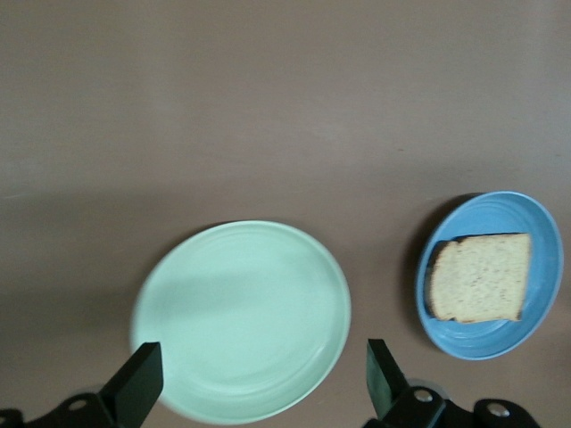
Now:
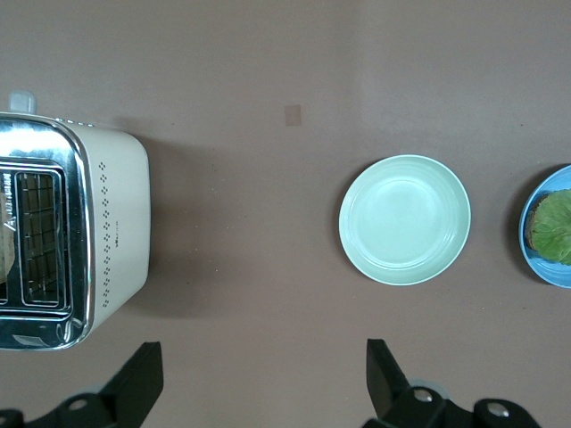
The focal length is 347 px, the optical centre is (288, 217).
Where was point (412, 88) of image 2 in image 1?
[232, 111]
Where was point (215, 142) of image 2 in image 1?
out of view
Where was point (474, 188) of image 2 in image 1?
[349, 247]
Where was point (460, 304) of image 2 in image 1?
[356, 405]
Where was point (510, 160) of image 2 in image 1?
[393, 201]
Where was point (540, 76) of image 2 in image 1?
[414, 79]
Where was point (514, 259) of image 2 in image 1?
[416, 331]
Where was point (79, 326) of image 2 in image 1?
out of view
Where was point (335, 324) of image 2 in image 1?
out of view
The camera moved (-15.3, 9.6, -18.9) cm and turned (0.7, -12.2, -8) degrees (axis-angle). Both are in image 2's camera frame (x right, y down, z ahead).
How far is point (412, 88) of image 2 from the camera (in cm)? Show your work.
Match in image 1: (232, 111)
Lens distortion: small
Without the rotation = (232, 111) rotated by (-0.7, 12.2, 8) degrees = (321, 115)
Disparity in x = 321 − 412 = -91 px
Pixels from centre = 321 − 288 = 33 px
Depth = (focal length × move right − pixels from centre × move ahead) / disparity = (347 × (-15.3) − 33 × (-18.9)) / (-91) = (-5309.1 − (-623.7)) / (-91) = -4685.4 / (-91) = 51.5 cm
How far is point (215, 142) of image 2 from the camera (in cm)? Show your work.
Match in image 1: out of view, so can't triangulate
Estimated depth ≈ 51.5 cm
